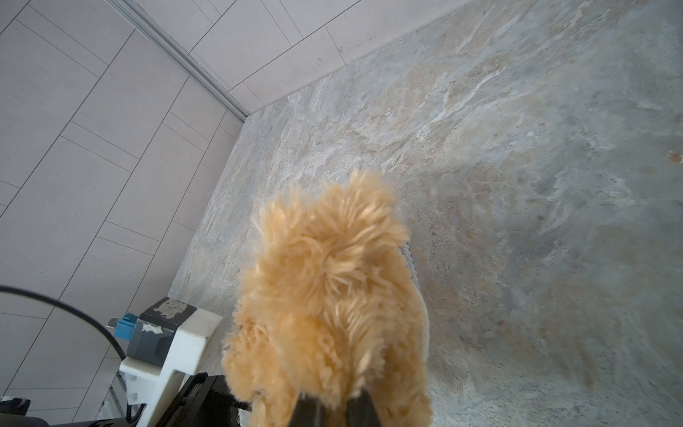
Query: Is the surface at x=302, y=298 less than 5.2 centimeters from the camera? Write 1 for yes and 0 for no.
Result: 0
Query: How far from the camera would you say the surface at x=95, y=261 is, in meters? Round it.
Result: Looks like 0.55 meters.
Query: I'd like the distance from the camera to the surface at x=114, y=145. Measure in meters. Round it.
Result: The depth is 0.57 meters.
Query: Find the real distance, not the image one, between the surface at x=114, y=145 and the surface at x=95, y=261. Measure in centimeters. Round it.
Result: That's roughly 26 centimeters.
